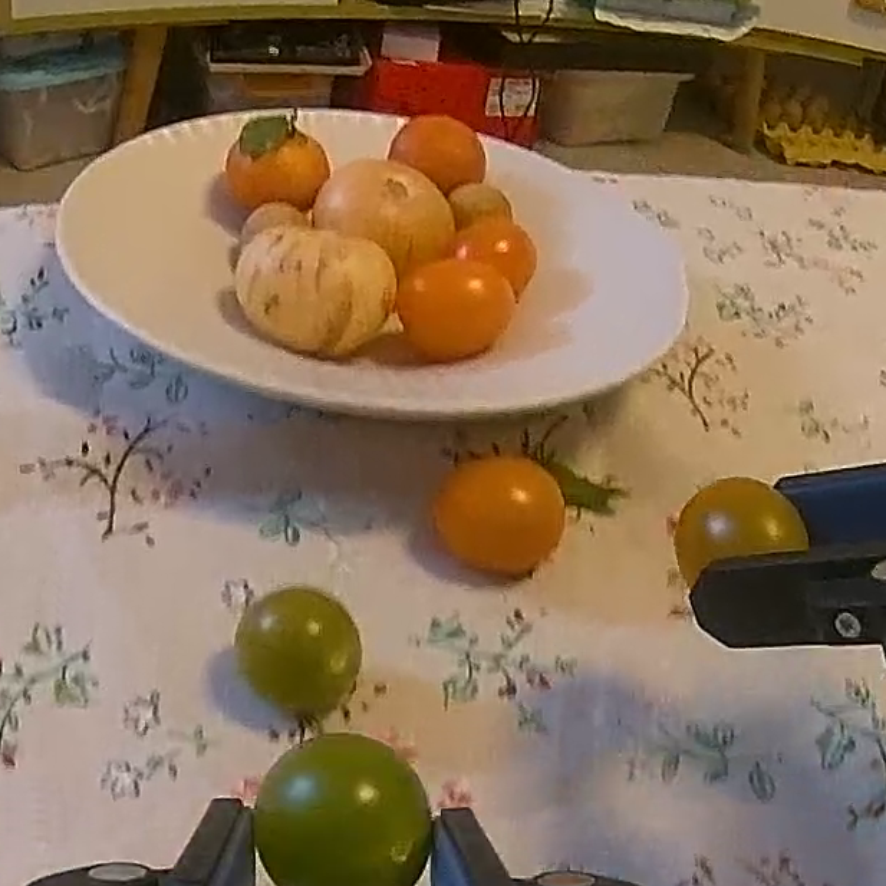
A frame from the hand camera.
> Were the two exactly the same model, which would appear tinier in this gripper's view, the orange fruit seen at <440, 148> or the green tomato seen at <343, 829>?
The orange fruit
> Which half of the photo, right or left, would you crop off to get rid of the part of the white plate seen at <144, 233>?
Left
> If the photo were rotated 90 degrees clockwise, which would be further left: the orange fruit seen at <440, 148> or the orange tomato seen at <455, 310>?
The orange tomato
